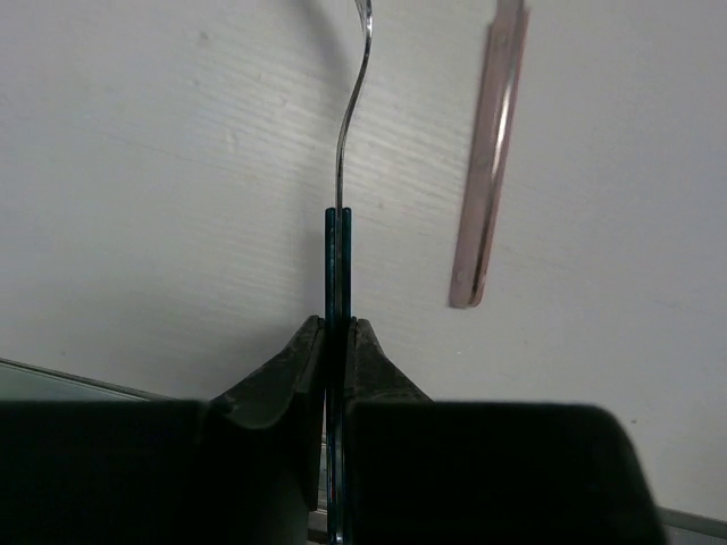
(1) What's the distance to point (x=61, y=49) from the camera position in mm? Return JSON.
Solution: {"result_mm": 154}
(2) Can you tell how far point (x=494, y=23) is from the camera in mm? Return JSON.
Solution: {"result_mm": 175}
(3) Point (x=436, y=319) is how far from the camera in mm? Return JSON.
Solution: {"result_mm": 183}
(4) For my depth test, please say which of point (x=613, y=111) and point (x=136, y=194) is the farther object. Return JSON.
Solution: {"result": "point (x=613, y=111)"}
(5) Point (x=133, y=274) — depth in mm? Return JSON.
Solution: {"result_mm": 164}
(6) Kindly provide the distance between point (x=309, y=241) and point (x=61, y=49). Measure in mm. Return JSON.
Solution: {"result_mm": 109}
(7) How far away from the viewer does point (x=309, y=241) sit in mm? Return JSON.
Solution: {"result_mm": 172}
